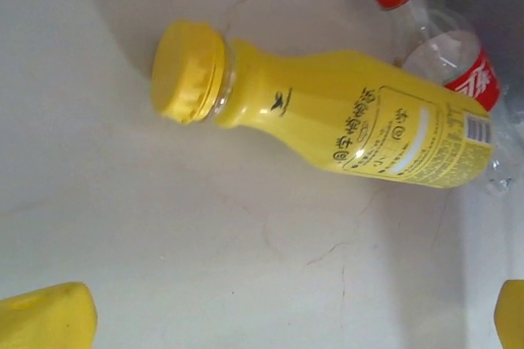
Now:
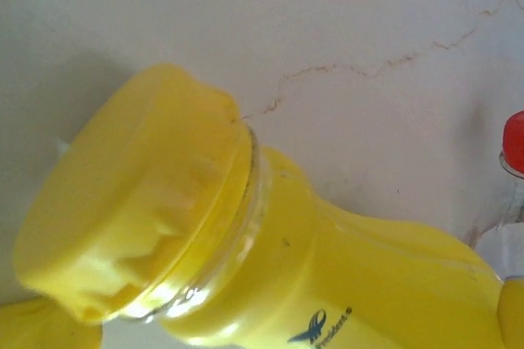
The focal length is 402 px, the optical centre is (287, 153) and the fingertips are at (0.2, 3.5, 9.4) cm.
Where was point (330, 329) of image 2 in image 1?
[286, 99]
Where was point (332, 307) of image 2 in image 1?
[282, 89]
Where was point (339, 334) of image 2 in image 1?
[291, 100]
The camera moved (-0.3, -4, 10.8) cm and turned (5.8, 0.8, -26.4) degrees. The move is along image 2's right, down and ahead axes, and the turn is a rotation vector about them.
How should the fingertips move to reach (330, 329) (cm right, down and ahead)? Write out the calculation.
In image 1: (286, 99)
Lens distortion: small
Without the rotation = (286, 99) rotated by (-5.8, -0.8, 26.4) degrees = (295, 142)
Parallax in y = 142 − 329 = -187 px
Pixels from centre = 142 − 153 = -11 px
Depth = (focal length × move down − pixels from centre × move ahead) ÷ parallax = (402 × (-4) − (-11) × 10.8) ÷ (-187) = (-1608 − (-118.8)) ÷ (-187) = -1489.2 ÷ (-187) = 8.0 cm
Right of the camera = (x − centre x) × depth ÷ focal length = (330 − 287) × 8.0 ÷ 402 = 0.9 cm
Down from the camera = (y − centre y) × depth ÷ focal length = (329 − 153) × 8.0 ÷ 402 = 3.5 cm
Offset = (right, down, depth) − fingertips = (0.9, 3.5, 8.0) − (0.2, 3.5, 9.4) = (0.7, 0.0, -1.4) cm
Between the fingers? yes
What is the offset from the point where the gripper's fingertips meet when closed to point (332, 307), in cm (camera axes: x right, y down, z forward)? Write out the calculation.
In image 1: (282, 89)
Lens distortion: small
Without the rotation = (282, 89) rotated by (-5.8, -0.8, 26.4) degrees = (296, 132)
Parallax in y = 132 − 307 = -175 px
Pixels from centre = 132 − 153 = -21 px
Depth = (focal length × move down − pixels from centre × move ahead) ÷ parallax = (402 × (-4) − (-21) × 10.8) ÷ (-175) = (-1608 − (-226.8)) ÷ (-175) = -1381.2 ÷ (-175) = 7.9 cm
Right of the camera = (x − centre x) × depth ÷ focal length = (332 − 287) × 7.9 ÷ 402 = 0.9 cm
Down from the camera = (y − centre y) × depth ÷ focal length = (307 − 153) × 7.9 ÷ 402 = 3.0 cm
Offset = (right, down, depth) − fingertips = (0.9, 3.0, 7.9) − (0.2, 3.5, 9.4) = (0.7, -0.5, -1.5) cm
Between the fingers? maybe
